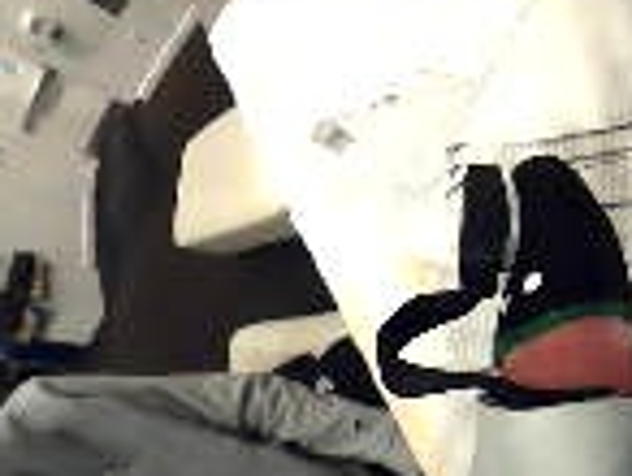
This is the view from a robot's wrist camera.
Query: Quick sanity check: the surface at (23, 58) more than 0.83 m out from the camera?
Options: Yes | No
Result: Yes
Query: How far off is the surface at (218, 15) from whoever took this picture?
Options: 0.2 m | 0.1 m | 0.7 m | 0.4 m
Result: 0.7 m
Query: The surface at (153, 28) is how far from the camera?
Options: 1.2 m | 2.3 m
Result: 2.3 m
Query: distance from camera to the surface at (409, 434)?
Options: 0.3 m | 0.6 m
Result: 0.3 m
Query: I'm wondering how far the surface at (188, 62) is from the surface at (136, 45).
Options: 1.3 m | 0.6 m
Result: 0.6 m
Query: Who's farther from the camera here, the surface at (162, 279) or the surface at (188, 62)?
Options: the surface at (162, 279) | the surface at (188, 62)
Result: the surface at (188, 62)
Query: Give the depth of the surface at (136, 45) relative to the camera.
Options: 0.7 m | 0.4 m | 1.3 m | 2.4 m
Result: 2.4 m
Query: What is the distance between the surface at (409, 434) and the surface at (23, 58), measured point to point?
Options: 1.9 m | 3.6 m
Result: 3.6 m
